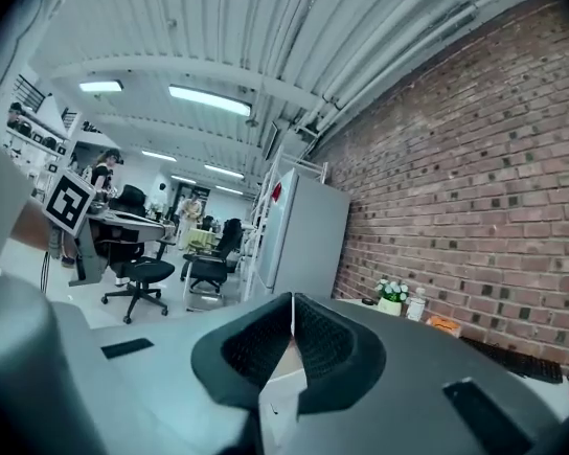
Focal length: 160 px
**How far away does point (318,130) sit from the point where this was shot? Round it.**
1.84 m

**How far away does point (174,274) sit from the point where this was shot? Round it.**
2.28 m

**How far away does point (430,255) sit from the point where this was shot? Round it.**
0.60 m

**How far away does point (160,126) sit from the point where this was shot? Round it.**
2.79 m

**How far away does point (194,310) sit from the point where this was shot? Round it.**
1.54 m

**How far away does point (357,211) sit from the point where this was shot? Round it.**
1.22 m

